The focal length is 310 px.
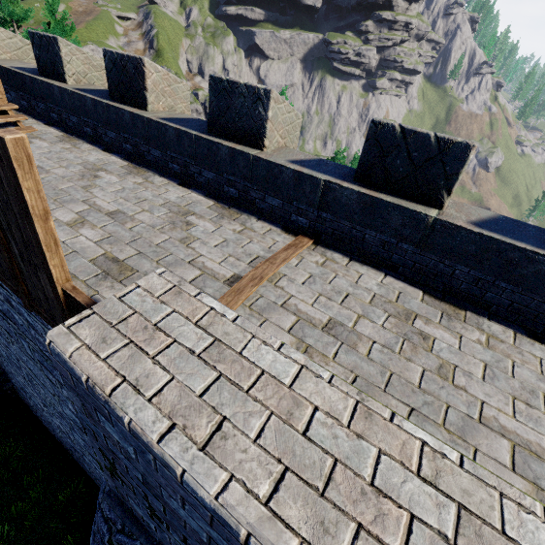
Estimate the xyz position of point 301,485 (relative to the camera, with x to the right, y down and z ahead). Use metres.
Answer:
(0.13, 1.01, 1.53)

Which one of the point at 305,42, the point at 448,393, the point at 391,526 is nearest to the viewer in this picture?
the point at 391,526

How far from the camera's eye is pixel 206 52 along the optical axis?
64559mm

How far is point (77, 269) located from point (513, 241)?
5.45 meters

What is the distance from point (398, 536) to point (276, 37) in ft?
288

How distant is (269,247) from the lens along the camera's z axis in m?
4.92

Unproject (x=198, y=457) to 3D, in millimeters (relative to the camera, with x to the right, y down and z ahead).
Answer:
(-363, 896, 1550)

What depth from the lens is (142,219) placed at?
5.02 meters

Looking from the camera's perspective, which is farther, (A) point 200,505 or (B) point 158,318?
(B) point 158,318

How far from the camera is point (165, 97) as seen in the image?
6543 mm

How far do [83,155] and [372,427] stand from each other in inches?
301

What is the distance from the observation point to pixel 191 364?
6.36 ft

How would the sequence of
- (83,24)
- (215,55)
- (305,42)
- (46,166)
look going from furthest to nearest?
(305,42)
(215,55)
(83,24)
(46,166)

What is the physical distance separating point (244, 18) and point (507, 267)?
90.1 m

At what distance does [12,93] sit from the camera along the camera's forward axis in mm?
8589

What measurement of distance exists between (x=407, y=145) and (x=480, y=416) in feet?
10.8

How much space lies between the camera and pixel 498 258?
3990 millimetres

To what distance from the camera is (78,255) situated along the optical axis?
4100 millimetres

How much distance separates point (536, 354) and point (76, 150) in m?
9.13

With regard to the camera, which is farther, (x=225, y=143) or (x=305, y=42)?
(x=305, y=42)

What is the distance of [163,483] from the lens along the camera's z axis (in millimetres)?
1814

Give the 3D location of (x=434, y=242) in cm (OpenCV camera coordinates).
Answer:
(223, -42, 430)

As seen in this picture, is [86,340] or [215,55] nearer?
[86,340]
